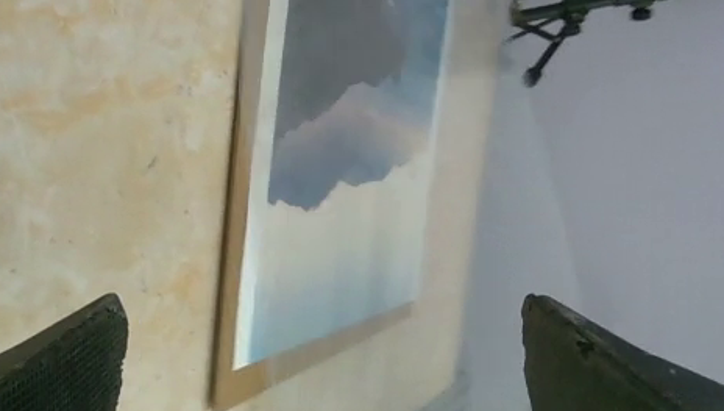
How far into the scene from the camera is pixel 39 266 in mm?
231

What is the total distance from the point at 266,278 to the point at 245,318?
2.5 centimetres

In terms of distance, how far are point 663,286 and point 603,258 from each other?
7.3 cm

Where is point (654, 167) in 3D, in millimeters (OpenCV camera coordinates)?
(339, -43, 803)

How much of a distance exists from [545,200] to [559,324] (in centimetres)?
74.8

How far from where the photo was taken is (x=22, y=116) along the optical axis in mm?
217

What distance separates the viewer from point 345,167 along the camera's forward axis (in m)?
0.448

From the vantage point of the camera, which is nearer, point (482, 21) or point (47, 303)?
point (47, 303)

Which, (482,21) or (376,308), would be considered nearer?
(376,308)

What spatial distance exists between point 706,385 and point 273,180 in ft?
0.934

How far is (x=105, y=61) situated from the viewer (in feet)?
0.812

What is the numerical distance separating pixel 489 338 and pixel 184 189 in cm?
65.0

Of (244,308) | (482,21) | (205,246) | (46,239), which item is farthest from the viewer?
(482,21)

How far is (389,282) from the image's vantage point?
0.563 metres

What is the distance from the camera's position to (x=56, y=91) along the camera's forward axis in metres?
0.229

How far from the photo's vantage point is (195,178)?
12.08 inches

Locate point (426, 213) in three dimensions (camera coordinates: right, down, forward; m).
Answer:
(0.059, 0.008, 0.630)

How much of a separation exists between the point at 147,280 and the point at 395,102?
28.4 cm

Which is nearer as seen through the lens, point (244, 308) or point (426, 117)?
point (244, 308)

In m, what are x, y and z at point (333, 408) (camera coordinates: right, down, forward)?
(-0.022, 0.150, 0.493)

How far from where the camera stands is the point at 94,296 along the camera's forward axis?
0.257 m

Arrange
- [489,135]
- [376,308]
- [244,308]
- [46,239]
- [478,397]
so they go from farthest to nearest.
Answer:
[478,397] > [489,135] > [376,308] > [244,308] > [46,239]

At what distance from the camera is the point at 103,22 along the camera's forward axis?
0.800ft
